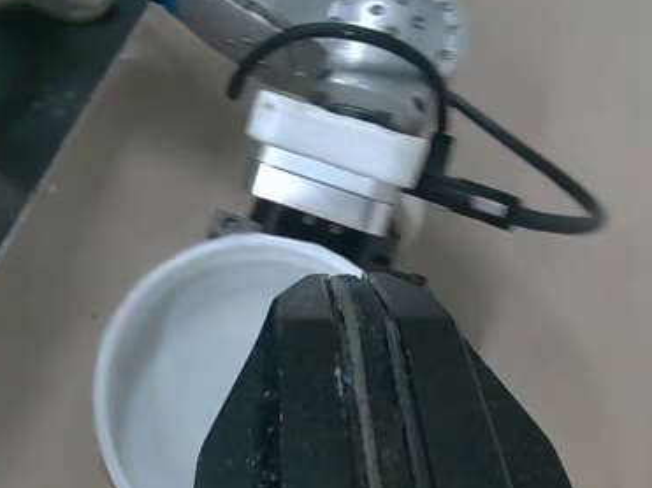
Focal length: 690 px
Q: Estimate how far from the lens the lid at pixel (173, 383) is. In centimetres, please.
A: 13.0 centimetres
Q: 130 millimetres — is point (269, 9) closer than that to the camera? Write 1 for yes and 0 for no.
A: 0
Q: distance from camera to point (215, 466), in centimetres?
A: 6.2 centimetres
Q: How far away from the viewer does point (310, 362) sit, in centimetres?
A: 7.0 centimetres
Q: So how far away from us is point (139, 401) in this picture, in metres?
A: 0.126 metres
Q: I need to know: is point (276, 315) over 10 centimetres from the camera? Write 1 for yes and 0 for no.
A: 0
